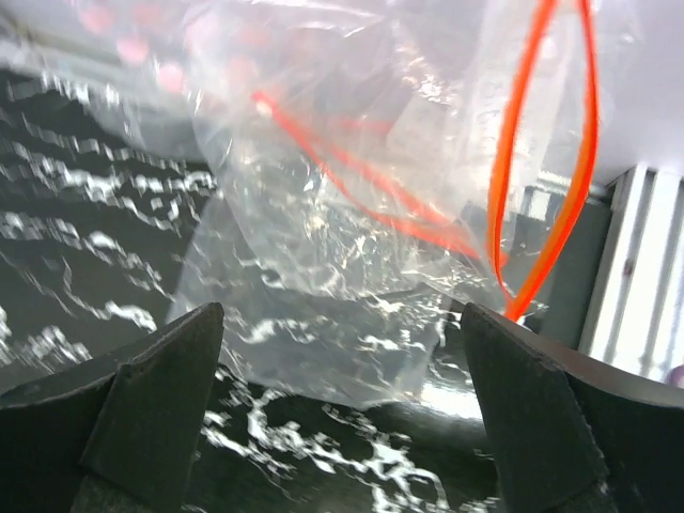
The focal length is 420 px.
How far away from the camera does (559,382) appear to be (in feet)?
0.28

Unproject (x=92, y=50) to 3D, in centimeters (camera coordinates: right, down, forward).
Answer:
(-29.3, -24.3, 47.8)

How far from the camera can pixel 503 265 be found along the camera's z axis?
0.38 m

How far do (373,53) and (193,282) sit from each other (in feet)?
0.83

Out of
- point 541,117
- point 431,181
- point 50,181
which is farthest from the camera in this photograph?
point 50,181

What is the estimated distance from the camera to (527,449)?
3.87 inches

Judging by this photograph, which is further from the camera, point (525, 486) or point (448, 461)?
point (448, 461)

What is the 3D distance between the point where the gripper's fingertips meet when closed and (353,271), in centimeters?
23.1

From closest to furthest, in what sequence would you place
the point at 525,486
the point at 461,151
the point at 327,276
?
the point at 525,486 < the point at 461,151 < the point at 327,276

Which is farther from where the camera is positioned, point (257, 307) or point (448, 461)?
point (257, 307)

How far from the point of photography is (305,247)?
390 mm

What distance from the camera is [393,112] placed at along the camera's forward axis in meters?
0.33

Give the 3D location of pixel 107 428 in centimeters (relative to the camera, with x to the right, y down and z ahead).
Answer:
(-4.5, 3.2, 7.8)

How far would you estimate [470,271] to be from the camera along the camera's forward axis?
0.37m

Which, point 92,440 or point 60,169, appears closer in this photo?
point 92,440

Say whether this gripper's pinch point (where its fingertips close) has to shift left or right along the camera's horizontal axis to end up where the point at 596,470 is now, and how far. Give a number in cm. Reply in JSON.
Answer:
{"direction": "right", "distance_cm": 4.5}

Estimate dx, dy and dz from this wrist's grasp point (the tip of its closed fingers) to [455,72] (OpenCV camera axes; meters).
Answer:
(0.078, -0.151, 0.140)

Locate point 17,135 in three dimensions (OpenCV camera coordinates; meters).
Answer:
(-0.355, -0.136, 0.447)

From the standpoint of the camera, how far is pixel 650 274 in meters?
0.36

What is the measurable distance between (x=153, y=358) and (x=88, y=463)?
0.03m

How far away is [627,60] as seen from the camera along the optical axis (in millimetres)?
273

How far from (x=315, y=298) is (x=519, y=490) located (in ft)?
0.94

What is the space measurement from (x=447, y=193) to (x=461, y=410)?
0.18 m

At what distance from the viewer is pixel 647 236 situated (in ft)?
1.22

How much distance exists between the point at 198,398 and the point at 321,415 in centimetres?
25.5

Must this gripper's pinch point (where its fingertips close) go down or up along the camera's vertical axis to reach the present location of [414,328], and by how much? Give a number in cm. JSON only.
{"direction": "down", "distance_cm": 4.0}

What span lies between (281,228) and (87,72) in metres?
0.30
